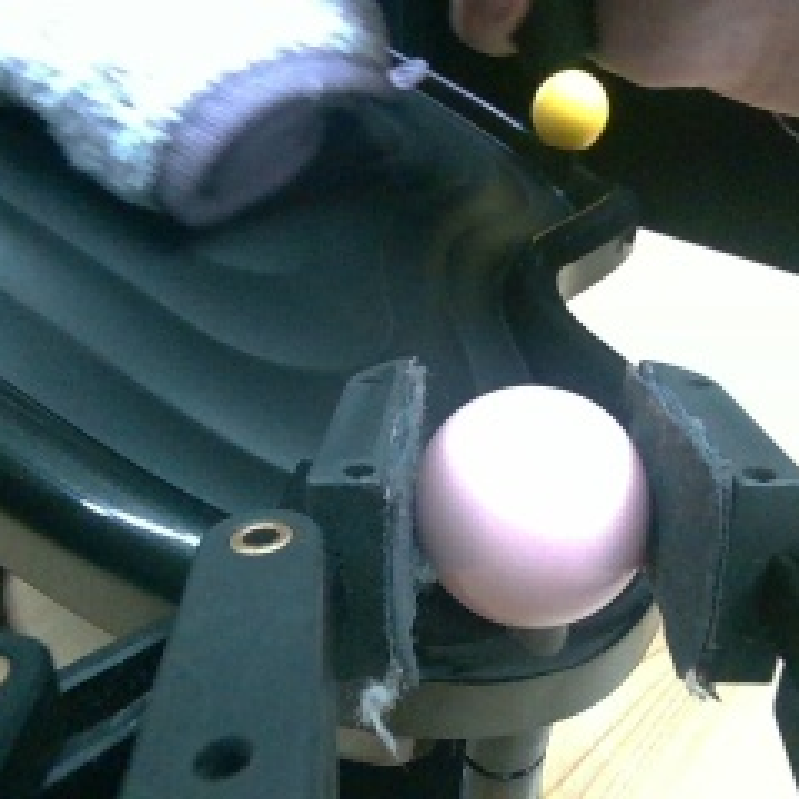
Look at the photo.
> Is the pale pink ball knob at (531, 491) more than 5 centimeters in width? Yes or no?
no
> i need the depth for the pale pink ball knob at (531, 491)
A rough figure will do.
8 centimeters
